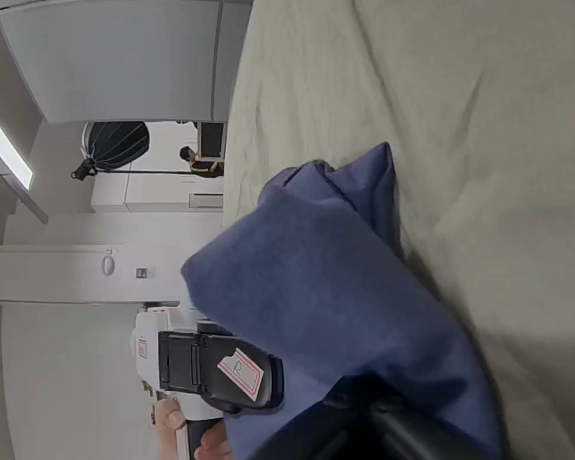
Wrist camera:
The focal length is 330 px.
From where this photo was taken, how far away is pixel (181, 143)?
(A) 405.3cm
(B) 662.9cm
(B)
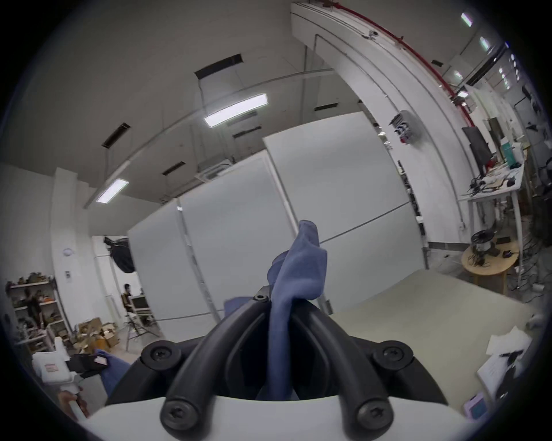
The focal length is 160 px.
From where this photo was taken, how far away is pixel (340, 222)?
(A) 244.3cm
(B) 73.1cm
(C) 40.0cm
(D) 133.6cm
(D)
